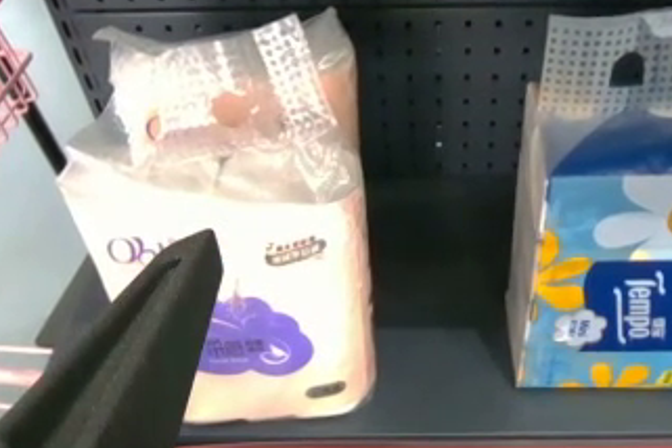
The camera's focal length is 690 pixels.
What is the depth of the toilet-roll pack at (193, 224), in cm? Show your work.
Actual size ≈ 15.5 cm
Opposite edges: (80, 233), (364, 211)
Size in pixels = √((364 − 80)² + (233 − 211)²) = 285 px
Depth = focal length × actual size / size in pixels = 690 × 15.5 / 285 = 37.5 cm
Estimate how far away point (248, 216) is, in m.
0.366
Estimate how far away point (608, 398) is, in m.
0.500
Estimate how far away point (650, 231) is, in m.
0.388
